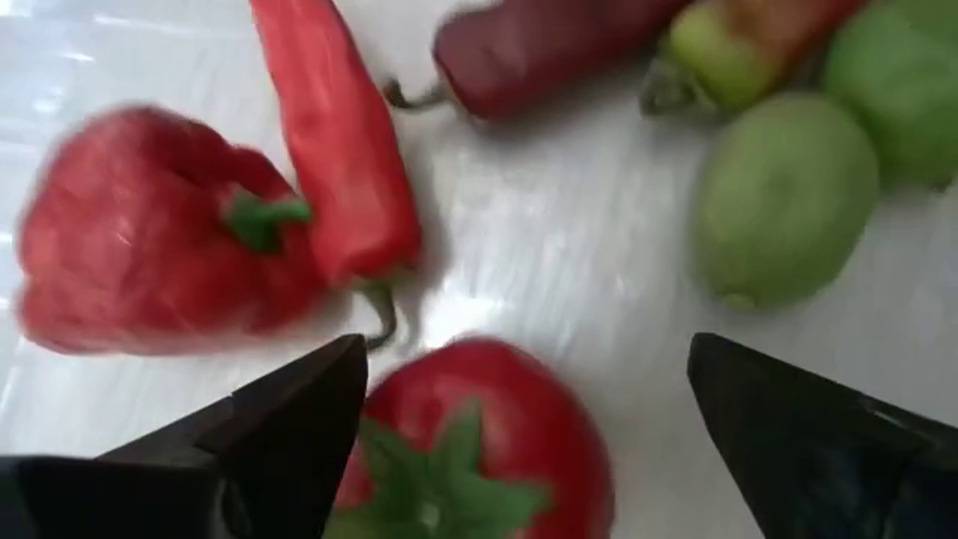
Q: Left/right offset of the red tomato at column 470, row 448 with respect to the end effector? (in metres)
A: 0.013 metres to the left
